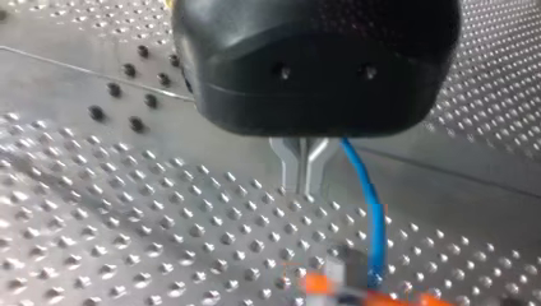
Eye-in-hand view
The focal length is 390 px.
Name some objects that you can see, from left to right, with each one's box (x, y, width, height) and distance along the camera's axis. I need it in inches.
1. black screw: [88, 106, 18, 15]; 11.5 in
2. black screw: [107, 83, 14, 15]; 12.3 in
3. black screw: [122, 64, 15, 14]; 13.1 in
4. black screw: [129, 116, 16, 18]; 11.6 in
5. black screw: [138, 45, 11, 14]; 13.9 in
6. black screw: [144, 93, 14, 17]; 12.4 in
7. black screw: [158, 73, 13, 14]; 13.2 in
8. black screw: [170, 55, 10, 11]; 14.0 in

